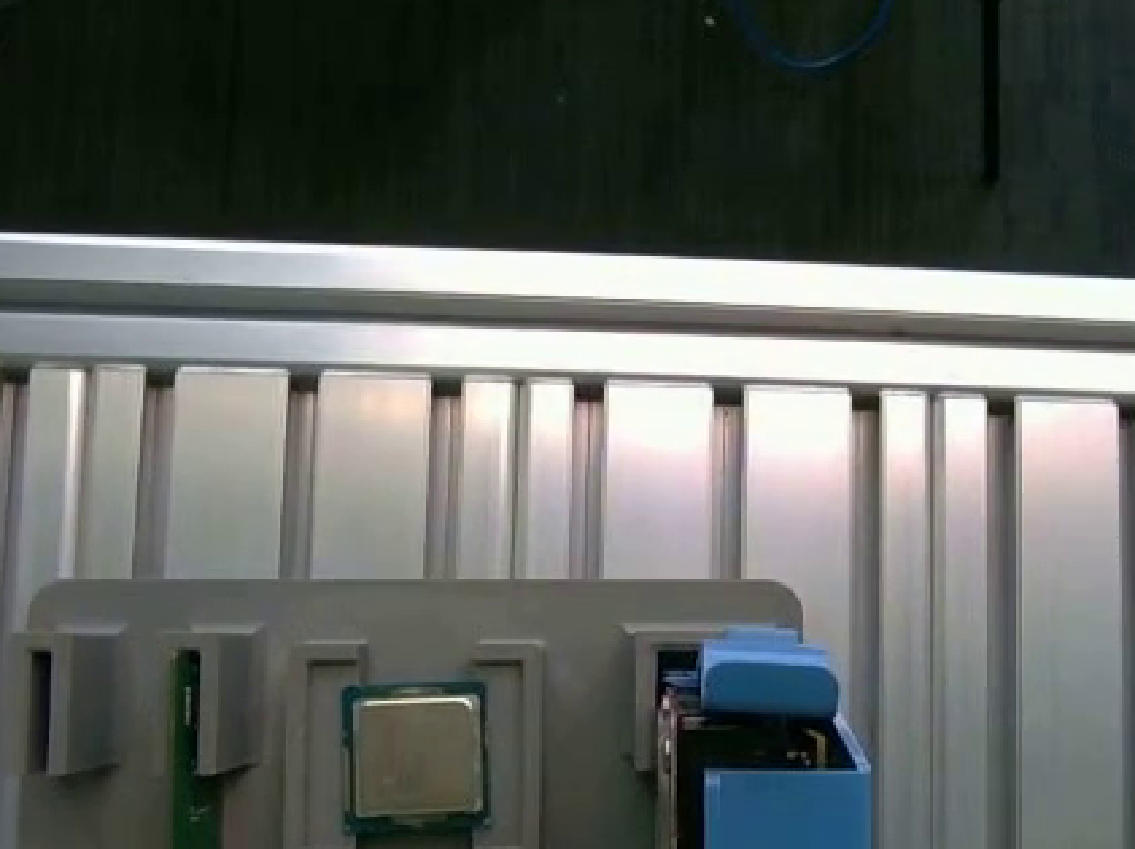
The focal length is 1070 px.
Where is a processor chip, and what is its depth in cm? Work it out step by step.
Position in the image: (413, 734)
Edge pixels: (413, 684), (416, 824)
Size in pixels = sqrt((416 - 413)^2 + (824 - 684)^2) = 140 px
Real size: about 3.5 cm
Distance = focal length * real size / size in pixels = 1070 * 3.5 / 140 = 26.8 cm
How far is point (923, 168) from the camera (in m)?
1.160
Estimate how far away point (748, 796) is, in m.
0.126
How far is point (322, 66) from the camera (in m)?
1.122
